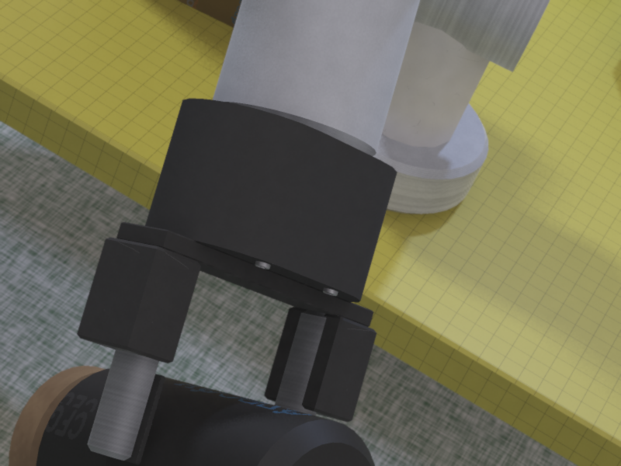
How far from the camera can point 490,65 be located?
4.448 feet

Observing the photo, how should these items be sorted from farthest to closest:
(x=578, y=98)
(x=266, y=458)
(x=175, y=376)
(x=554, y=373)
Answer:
(x=175, y=376) → (x=578, y=98) → (x=554, y=373) → (x=266, y=458)

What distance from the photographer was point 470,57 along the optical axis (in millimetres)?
1153

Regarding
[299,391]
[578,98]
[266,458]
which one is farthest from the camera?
[578,98]

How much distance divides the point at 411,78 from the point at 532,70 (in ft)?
0.754

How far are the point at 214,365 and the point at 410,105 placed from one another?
3.466 ft

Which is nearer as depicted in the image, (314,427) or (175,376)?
(314,427)

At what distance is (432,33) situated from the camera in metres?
1.142

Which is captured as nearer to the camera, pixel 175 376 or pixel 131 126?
pixel 131 126

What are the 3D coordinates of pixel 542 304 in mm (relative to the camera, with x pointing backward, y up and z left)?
(-1176, -41, -134)

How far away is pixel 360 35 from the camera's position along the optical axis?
0.661 m

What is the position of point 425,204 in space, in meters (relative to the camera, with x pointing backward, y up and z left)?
(-1.191, 0.017, -0.067)

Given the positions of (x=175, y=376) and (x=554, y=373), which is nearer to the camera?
(x=554, y=373)

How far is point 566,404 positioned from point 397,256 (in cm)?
13.0

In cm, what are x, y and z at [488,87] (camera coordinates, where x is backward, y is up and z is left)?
(-133.4, 9.5, -11.7)

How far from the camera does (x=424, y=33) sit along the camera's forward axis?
1.144 m

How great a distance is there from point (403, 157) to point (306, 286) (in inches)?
19.76

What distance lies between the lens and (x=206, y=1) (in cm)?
127.6

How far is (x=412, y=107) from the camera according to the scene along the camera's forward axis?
1171 millimetres

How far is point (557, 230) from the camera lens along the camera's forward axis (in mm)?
1239

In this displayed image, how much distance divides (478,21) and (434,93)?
6.2 centimetres

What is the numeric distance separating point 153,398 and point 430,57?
1.777 feet

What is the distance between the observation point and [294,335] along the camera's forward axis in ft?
2.313
